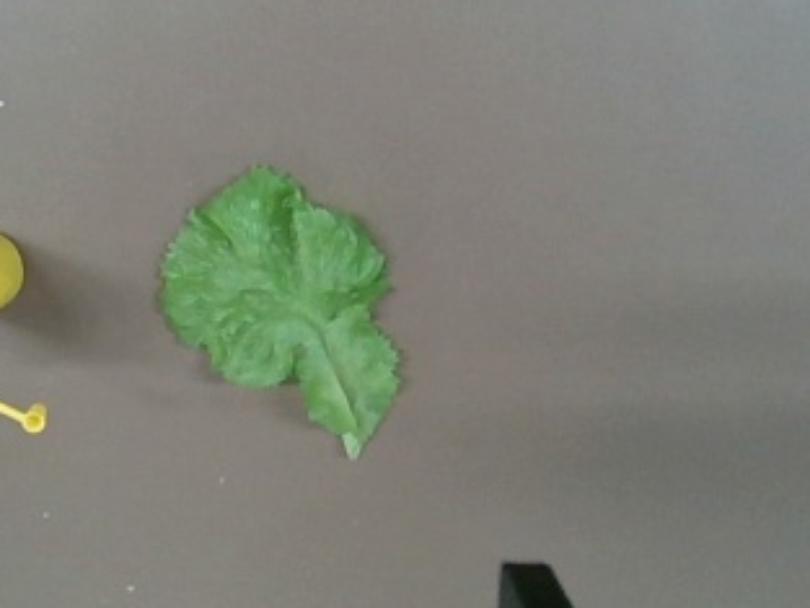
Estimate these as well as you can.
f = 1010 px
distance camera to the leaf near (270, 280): 55.2 cm
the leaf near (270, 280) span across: 14.2 cm
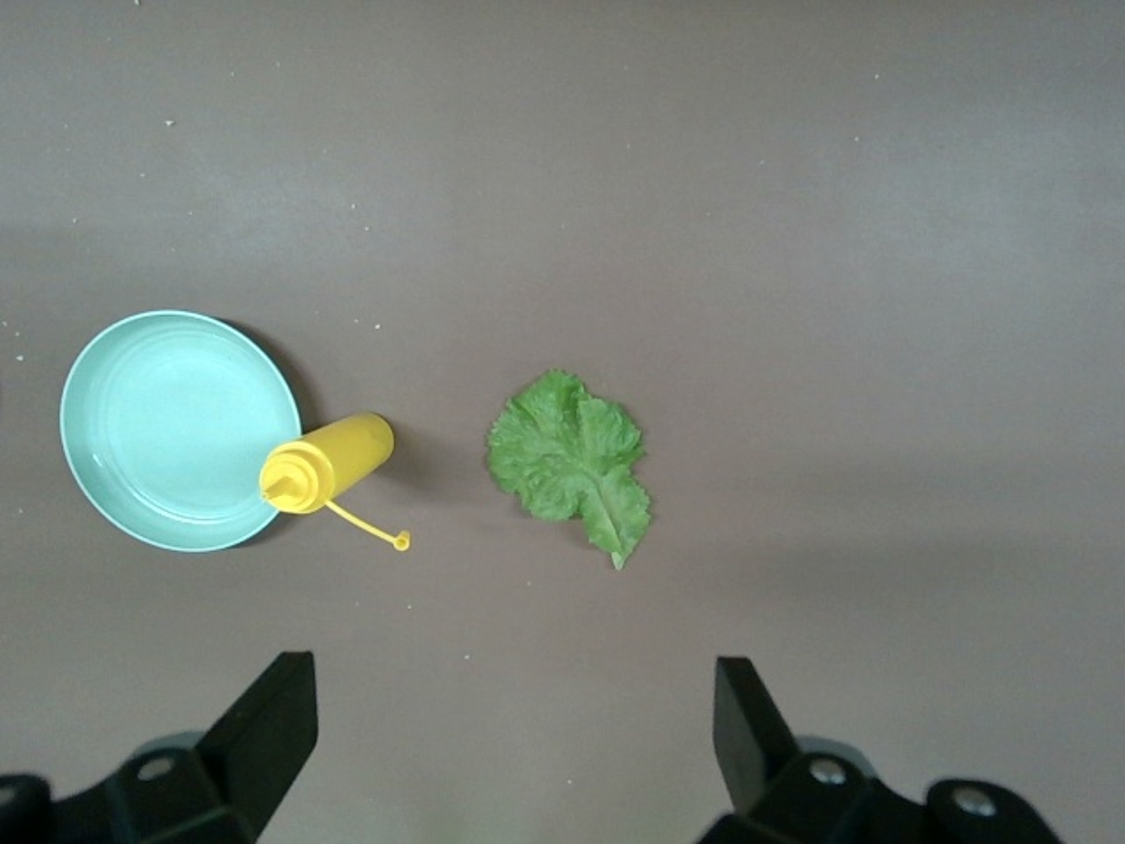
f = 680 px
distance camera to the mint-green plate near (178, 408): 56.3 cm
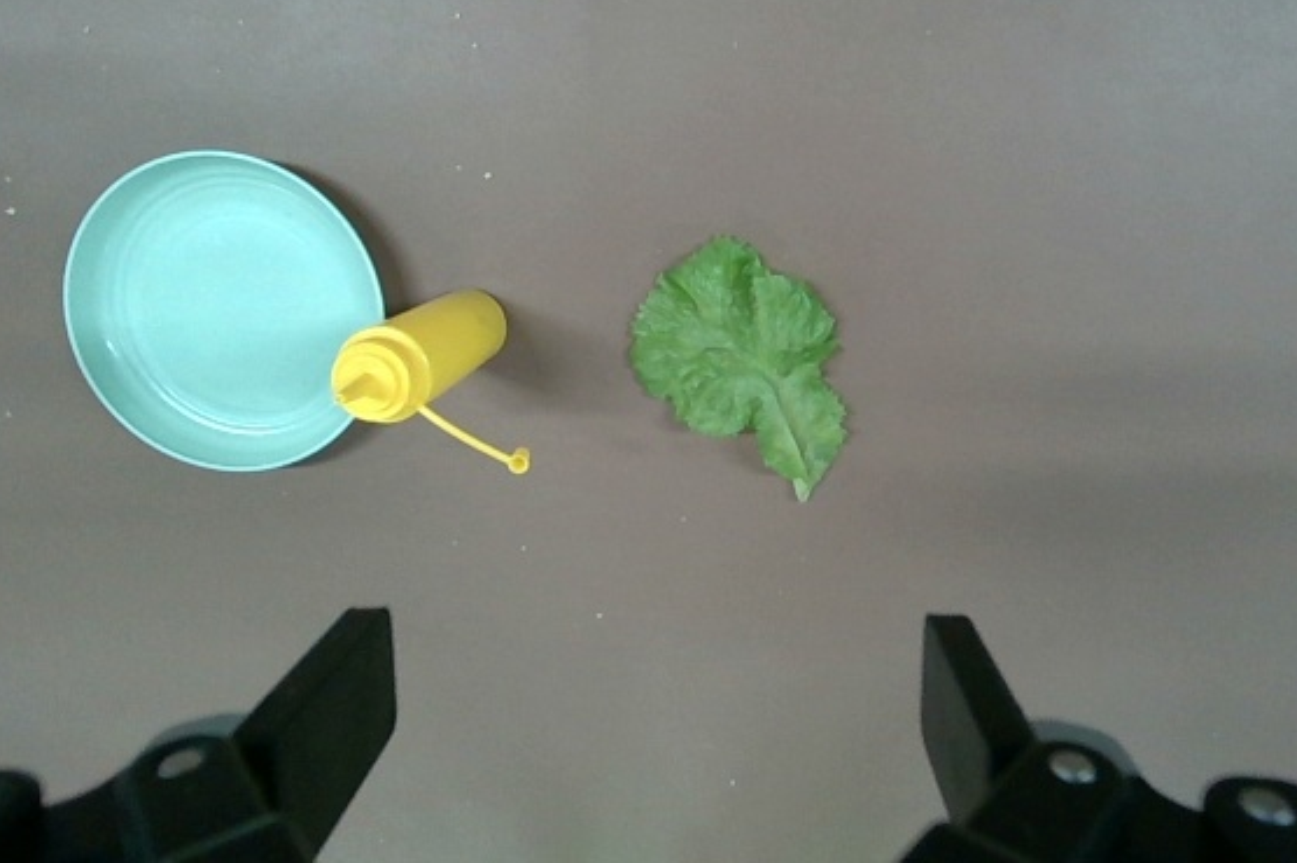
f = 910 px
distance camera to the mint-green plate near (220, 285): 56.3 cm
